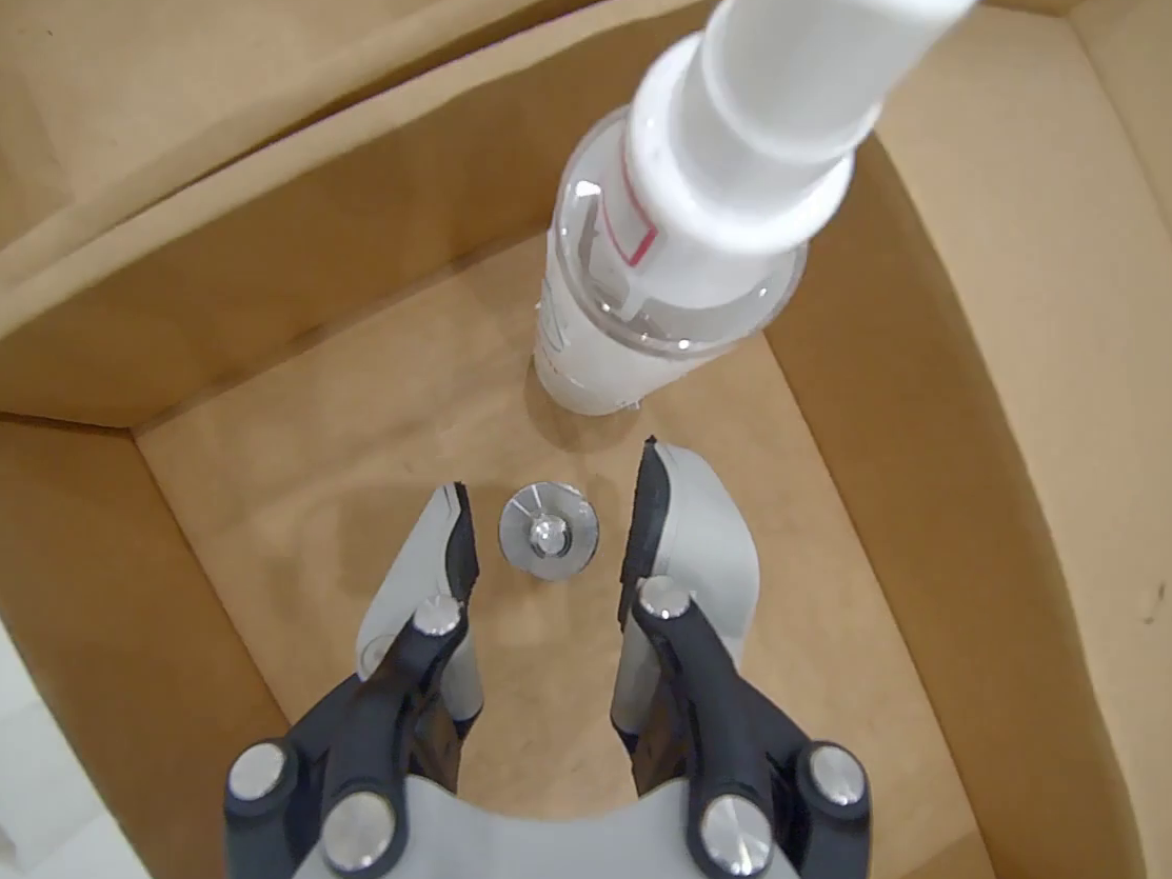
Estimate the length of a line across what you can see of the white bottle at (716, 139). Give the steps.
Real size ≈ 2.7 cm
Edge pixels: (637, 90), (834, 214)
Apparent size = √((834 - 637)² + (214 - 90)²) = 233 px
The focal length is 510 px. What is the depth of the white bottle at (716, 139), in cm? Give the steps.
Depth = focal length · real size / apparent size = 510 · 2.7 / 233 = 5.9 cm
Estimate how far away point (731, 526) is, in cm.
10.2
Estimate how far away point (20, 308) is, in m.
0.095
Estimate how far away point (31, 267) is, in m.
0.096
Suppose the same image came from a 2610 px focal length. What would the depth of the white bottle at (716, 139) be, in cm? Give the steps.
Depth = focal length · real size / apparent size = 2610 · 2.7 / 233 = 30.2 cm
